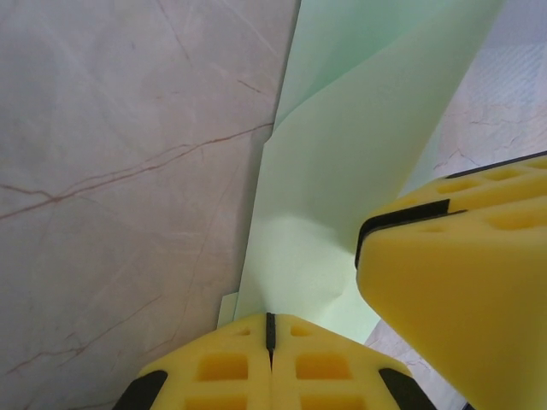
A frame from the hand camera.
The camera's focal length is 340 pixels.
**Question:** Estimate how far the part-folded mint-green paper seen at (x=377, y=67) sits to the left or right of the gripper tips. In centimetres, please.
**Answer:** 3.1 cm to the right

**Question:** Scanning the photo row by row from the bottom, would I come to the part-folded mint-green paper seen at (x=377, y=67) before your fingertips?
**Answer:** no

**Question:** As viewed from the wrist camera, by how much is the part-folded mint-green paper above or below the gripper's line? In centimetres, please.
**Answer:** 6.6 cm up

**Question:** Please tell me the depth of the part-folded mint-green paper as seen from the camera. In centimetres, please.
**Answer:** approximately 9.8 cm

